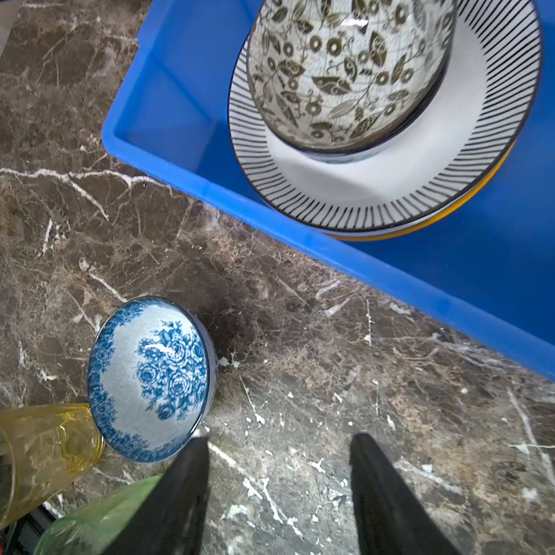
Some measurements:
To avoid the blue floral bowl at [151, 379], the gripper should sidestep right.
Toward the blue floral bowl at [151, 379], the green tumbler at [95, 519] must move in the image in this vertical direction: up.
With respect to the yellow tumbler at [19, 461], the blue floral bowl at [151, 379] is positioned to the right in the frame.
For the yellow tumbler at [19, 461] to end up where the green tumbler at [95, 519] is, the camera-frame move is 7 cm to the right, 2 cm down and 3 cm back.
